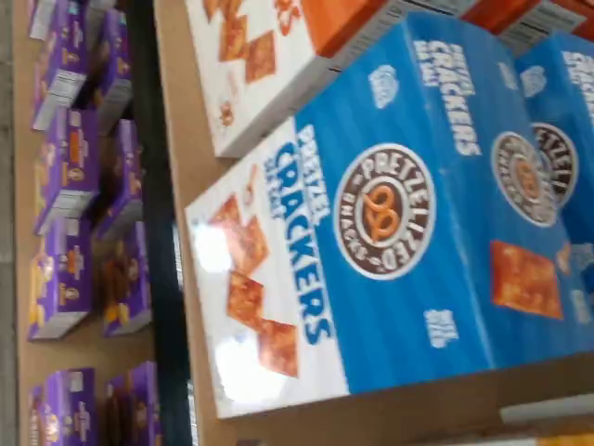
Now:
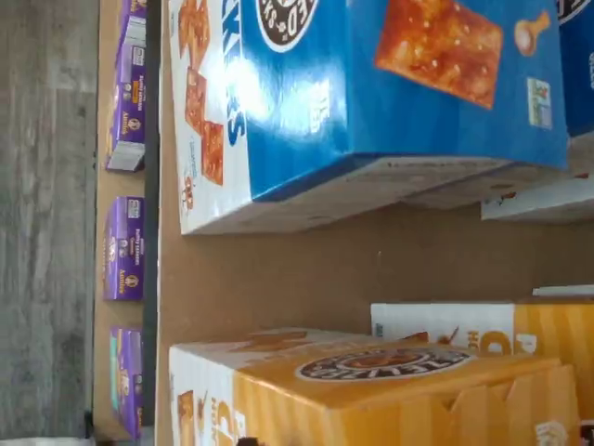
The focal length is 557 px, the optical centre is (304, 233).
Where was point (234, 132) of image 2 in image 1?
[314, 333]
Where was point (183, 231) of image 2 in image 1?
[221, 415]
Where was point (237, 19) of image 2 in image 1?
[310, 245]
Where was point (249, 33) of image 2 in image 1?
[329, 259]
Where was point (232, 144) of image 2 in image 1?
[312, 343]
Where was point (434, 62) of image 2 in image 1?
[526, 294]
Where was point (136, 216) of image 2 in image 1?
[80, 388]
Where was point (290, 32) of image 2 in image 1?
[388, 267]
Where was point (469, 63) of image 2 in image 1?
[543, 291]
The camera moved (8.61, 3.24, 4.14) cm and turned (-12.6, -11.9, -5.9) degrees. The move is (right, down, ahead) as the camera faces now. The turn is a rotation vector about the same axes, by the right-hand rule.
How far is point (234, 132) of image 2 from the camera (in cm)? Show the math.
In image 1: (314, 333)
Lens distortion: small
Corrected for the turn = (314, 333) rotated by (12.6, 11.9, 5.9) degrees = (427, 217)
Parallax in x = 427 − 234 = 193 px
Pixels from centre = 427 − 304 = 123 px
Depth = (focal length × move right − pixels from centre × move ahead) ÷ parallax = (557 × 8.61 − 123 × 4.14) ÷ 193 = (4795.77 − 509.22) ÷ 193 = 4286.55 ÷ 193 = 22.2 cm
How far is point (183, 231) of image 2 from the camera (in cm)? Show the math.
In image 1: (221, 415)
Lens distortion: small
Corrected for the turn = (221, 415) rotated by (12.6, 11.9, 5.9) degrees = (328, 282)
Parallax in x = 328 − 183 = 145 px
Pixels from centre = 328 − 304 = 24 px
Depth = (focal length × move right − pixels from centre × move ahead) ÷ parallax = (557 × 8.61 − 24 × 4.14) ÷ 145 = (4795.77 − 99.36) ÷ 145 = 4696.41 ÷ 145 = 32.4 cm
